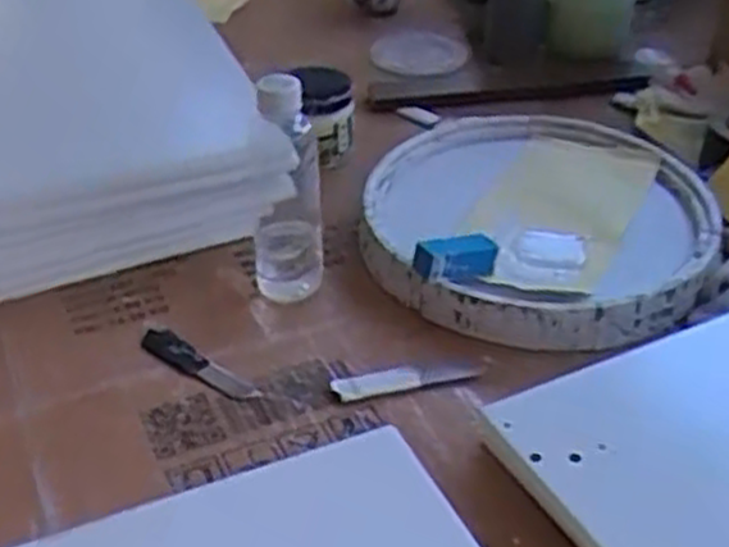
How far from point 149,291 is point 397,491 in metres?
0.28

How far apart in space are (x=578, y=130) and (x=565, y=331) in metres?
0.23

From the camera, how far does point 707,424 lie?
0.72 metres

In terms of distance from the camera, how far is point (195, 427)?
0.67 meters

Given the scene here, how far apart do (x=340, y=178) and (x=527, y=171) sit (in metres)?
0.17

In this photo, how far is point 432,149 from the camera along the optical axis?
90.1cm

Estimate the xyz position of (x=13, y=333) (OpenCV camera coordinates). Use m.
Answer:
(-0.272, 0.047, 0.738)

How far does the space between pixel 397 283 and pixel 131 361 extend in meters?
0.21

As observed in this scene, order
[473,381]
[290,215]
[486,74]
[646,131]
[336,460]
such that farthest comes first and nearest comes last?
[486,74], [646,131], [290,215], [473,381], [336,460]

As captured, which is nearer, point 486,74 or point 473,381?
point 473,381

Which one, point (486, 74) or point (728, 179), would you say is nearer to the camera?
point (728, 179)

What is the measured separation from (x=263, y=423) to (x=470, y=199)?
0.30 m

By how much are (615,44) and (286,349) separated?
18.95 inches

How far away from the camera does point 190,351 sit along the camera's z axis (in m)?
0.72

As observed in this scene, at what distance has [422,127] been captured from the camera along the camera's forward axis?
0.95 metres

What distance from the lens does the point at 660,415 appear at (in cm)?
72.1

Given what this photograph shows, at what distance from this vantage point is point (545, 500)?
24.12 inches

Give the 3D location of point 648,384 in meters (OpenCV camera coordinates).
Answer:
(0.201, 0.079, 0.709)

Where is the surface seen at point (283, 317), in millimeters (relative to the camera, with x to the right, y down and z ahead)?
(-64, 34, 763)

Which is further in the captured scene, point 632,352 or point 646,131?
point 646,131

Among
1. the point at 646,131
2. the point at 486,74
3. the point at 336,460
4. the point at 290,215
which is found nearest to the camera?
the point at 336,460

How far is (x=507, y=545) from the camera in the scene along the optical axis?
60.6cm

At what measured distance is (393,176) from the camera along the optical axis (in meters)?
0.87
